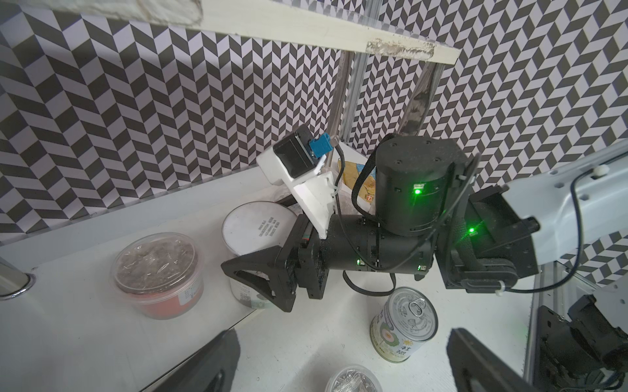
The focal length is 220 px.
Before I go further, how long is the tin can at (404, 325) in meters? close to 0.106 m
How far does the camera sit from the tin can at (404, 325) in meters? Somewhere near 0.294 m.
